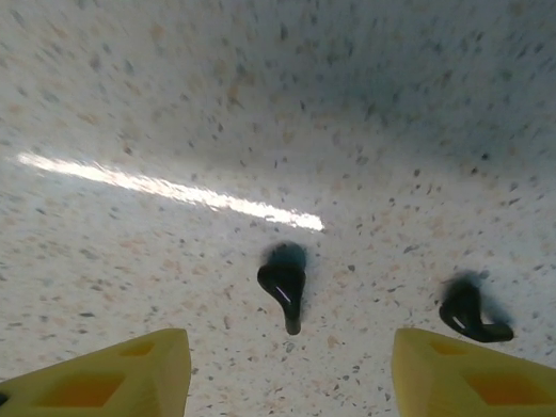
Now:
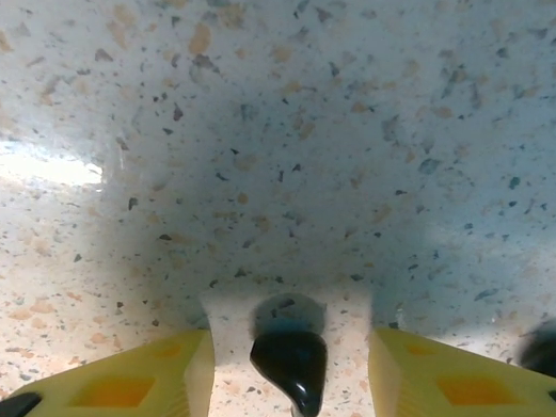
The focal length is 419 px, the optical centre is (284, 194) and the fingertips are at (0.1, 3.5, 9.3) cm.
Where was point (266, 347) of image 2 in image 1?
[266, 277]
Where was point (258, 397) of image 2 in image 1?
[265, 316]
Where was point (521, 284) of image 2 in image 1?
[434, 242]
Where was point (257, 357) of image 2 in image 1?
[263, 285]
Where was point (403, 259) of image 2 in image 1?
[352, 220]
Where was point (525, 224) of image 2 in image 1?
[429, 200]
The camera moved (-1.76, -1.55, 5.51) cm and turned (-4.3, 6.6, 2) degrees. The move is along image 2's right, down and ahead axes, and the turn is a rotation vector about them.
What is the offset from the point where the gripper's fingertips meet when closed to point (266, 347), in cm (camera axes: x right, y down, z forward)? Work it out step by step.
Same point in image 1: (266, 277)
Lens distortion: small
Corrected for the turn = (266, 277) rotated by (4.3, -6.6, -2) degrees = (220, 247)
Shift in y = 247 - 347 = -100 px
Pixels from centre = 247 - 194 = 53 px
Depth = (focal length · move down - pixels from centre · move ahead) / shift = (419 · (-1.55) - 53 · 5.51) / (-100) = (-649.45 - 292.03) / (-100) = -941.48 / (-100) = 9.4 cm
Right of the camera = (x - centre x) · depth / focal length = (266 - 284) · 9.4 / 419 = -0.4 cm
Down from the camera = (y - centre y) · depth / focal length = (347 - 194) · 9.4 / 419 = 3.4 cm
From the fingertips = (right, down, depth) - fingertips = (-0.4, 3.4, 9.4) - (0.1, 3.5, 9.3) = (-0.5, -0.1, 0.1) cm
Would closing now pinch that exact spot? yes
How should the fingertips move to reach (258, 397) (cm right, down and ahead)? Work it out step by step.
Same point in image 1: (265, 316)
Lens distortion: small
Corrected for the turn = (265, 316) rotated by (4.3, -6.6, -2) degrees = (221, 285)
Shift in y = 285 - 397 = -112 px
Pixels from centre = 285 - 194 = 91 px
Depth = (focal length · move down - pixels from centre · move ahead) / shift = (419 · (-1.55) - 91 · 5.51) / (-112) = (-649.45 - 501.41) / (-112) = -1150.86 / (-112) = 10.3 cm
Right of the camera = (x - centre x) · depth / focal length = (258 - 284) · 10.3 / 419 = -0.6 cm
Down from the camera = (y - centre y) · depth / focal length = (397 - 194) · 10.3 / 419 = 5.0 cm
From the fingertips = (right, down, depth) - fingertips = (-0.6, 5.0, 10.3) - (0.1, 3.5, 9.3) = (-0.7, 1.5, 1.0) cm
Would closing now pinch that exact spot? no
